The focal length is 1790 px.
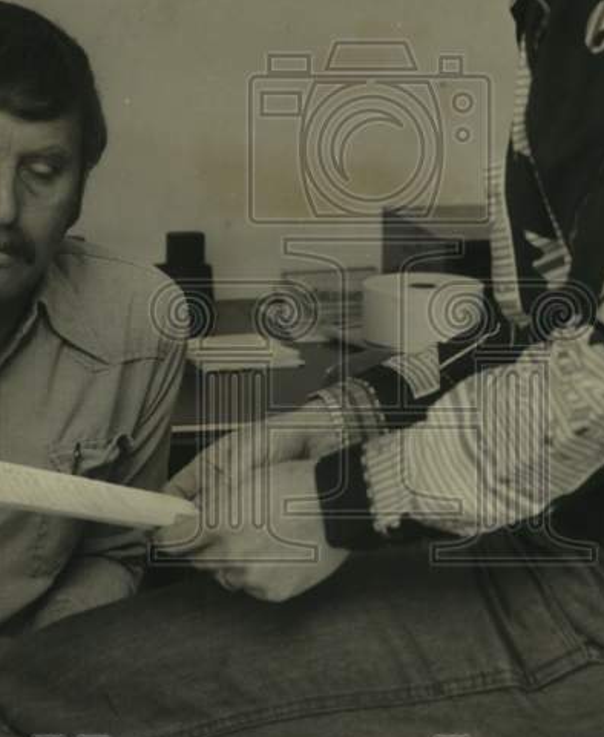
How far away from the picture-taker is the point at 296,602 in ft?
6.46

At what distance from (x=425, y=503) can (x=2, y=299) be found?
50cm

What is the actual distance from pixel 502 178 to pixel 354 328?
8.8 inches

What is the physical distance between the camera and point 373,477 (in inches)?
75.1

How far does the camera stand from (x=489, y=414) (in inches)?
73.7

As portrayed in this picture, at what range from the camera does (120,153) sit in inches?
74.0

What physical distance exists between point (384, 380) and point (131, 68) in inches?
16.8

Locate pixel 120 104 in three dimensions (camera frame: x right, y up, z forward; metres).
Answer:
(-0.19, 0.28, 1.87)

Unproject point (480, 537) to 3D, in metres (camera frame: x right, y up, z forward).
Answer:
(0.19, -0.18, 1.93)

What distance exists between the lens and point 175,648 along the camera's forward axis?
1.97 meters

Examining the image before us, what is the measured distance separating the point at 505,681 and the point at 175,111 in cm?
71

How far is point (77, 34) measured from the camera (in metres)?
1.86

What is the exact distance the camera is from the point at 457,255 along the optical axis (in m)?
1.91

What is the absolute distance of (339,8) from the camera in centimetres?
189

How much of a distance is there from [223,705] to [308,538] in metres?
0.22

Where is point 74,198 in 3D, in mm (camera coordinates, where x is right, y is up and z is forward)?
(-241, 180, 1878)

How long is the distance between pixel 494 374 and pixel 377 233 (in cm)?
20

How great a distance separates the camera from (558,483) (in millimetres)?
1876
